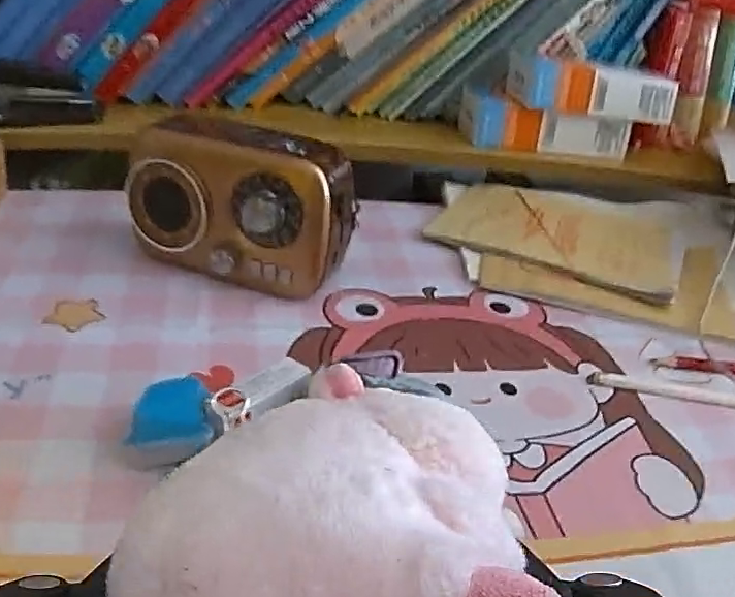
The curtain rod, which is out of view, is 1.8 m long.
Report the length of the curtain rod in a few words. 1.8 m long
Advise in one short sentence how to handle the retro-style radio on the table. Grip it firmly by its sides and keep it upright, without pressing on the knobs or dials.
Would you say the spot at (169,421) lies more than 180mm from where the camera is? Yes.
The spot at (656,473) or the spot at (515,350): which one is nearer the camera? spot at (656,473)
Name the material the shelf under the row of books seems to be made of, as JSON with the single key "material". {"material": "wood"}
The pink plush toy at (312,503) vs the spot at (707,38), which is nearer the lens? pink plush toy at (312,503)
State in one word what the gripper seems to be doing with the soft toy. Grasping
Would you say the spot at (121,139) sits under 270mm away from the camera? No.
